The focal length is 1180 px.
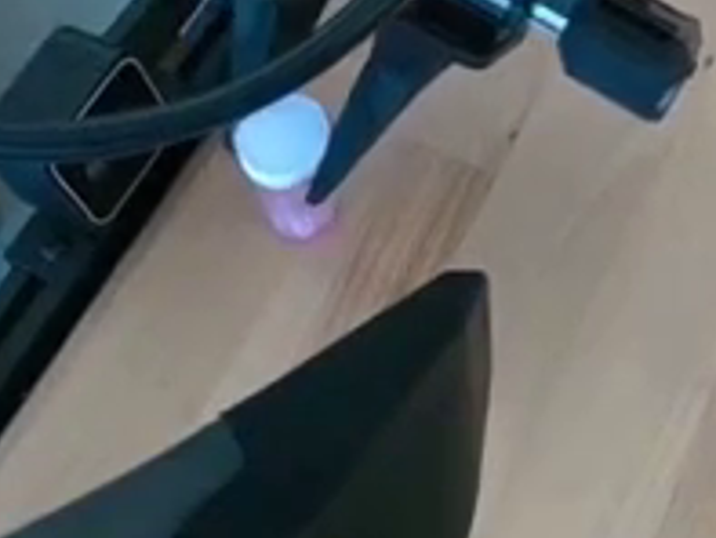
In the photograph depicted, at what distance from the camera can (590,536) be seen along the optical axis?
0.354 metres

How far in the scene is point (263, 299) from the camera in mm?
399

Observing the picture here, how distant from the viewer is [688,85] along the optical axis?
0.407 m

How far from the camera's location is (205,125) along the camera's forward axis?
269 millimetres

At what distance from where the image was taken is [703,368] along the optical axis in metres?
0.367

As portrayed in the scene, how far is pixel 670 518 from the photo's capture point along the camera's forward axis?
35.2 cm

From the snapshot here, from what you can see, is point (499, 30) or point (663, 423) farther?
point (663, 423)

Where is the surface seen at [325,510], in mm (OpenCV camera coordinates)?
(-1, 14, 71)

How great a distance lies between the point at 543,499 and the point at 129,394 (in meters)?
0.132

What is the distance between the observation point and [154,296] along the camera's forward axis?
1.332 feet

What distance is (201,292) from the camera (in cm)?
40.4

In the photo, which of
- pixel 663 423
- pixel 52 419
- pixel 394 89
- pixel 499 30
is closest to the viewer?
pixel 499 30

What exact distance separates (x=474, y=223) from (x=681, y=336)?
0.079m

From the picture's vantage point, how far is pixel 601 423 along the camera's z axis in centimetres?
36.6

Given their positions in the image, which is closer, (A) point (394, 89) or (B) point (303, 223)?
(A) point (394, 89)

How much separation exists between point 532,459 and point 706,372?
0.061m

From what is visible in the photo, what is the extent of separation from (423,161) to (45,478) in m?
0.150

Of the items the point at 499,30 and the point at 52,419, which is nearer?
the point at 499,30

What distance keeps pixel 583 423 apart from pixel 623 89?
11.9 cm

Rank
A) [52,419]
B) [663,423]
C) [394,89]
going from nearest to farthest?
[394,89], [663,423], [52,419]

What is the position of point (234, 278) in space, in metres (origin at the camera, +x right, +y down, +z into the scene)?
(-0.037, 0.002, 0.404)

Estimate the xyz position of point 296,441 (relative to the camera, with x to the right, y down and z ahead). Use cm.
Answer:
(-0.3, 1.1, 7.8)

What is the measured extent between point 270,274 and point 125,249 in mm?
49
